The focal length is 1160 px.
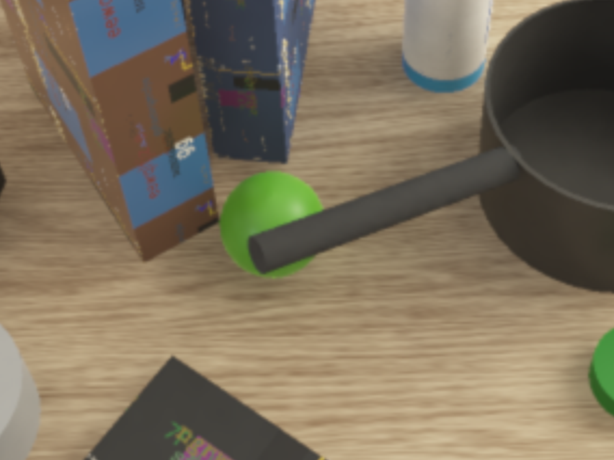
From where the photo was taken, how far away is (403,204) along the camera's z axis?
25.63 inches

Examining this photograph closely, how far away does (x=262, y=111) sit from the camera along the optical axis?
29.60 inches

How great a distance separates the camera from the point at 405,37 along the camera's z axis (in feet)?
2.660

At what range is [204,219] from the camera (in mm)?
762

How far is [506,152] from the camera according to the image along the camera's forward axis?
682mm

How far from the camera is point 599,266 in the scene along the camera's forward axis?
28.05 inches
